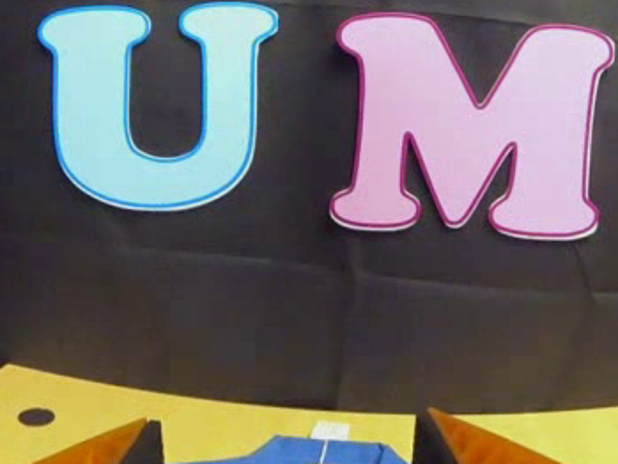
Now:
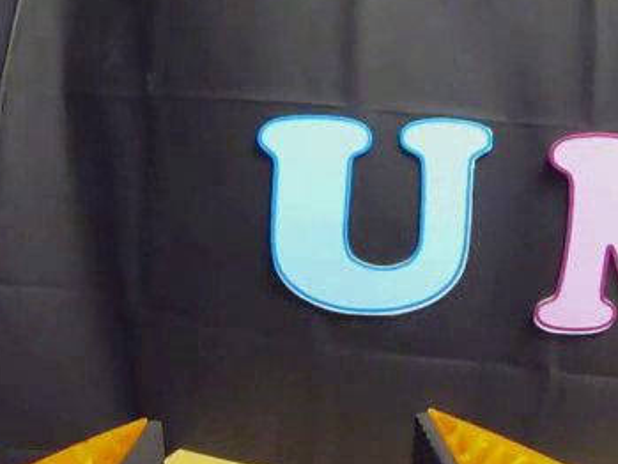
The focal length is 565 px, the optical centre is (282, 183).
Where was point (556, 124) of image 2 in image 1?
[347, 5]
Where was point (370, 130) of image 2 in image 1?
[150, 17]
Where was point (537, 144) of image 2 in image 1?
[325, 25]
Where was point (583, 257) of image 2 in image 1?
[379, 146]
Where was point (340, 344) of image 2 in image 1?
[137, 244]
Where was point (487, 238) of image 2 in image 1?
[277, 126]
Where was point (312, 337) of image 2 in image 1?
[109, 238]
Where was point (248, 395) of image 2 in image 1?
[56, 304]
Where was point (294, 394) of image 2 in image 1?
[97, 299]
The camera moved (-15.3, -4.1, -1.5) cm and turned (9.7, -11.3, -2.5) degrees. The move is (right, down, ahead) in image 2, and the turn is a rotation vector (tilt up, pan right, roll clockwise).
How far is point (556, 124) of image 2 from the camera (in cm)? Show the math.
Match in image 1: (347, 5)
Lens distortion: too large to triangulate
Depth by eye ≈ 71.4 cm
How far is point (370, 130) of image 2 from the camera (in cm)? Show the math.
Match in image 1: (150, 17)
Lens distortion: too large to triangulate
Depth by eye ≈ 79.6 cm
